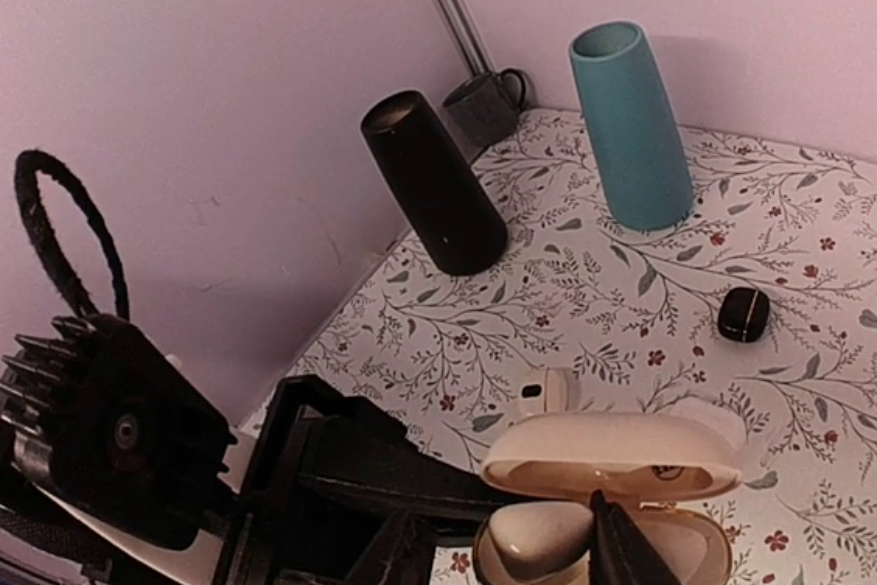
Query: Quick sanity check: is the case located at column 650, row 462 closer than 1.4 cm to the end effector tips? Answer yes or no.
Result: no
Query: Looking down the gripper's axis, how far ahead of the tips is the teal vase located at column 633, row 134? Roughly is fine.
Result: 41 cm
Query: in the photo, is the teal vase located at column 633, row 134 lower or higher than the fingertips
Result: higher
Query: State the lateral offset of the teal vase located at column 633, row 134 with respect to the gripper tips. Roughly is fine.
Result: right: 12 cm
